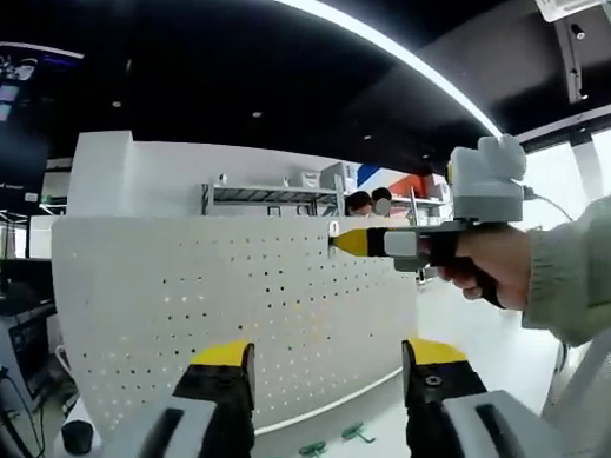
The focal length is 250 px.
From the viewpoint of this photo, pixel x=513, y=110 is 261.6 cm away.
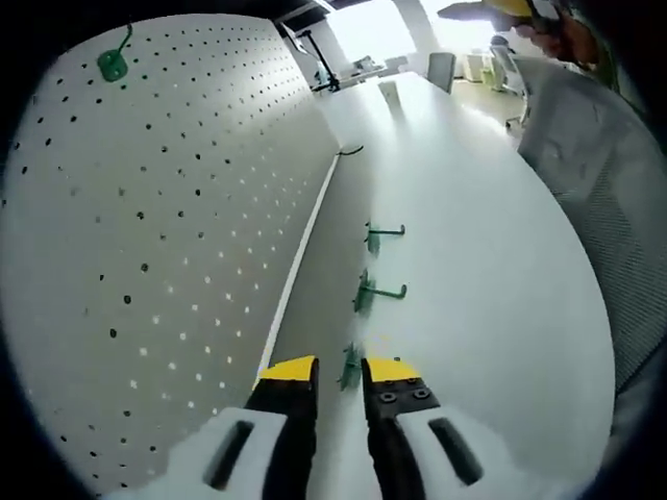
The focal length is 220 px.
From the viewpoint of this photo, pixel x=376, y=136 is 46.0 cm away.
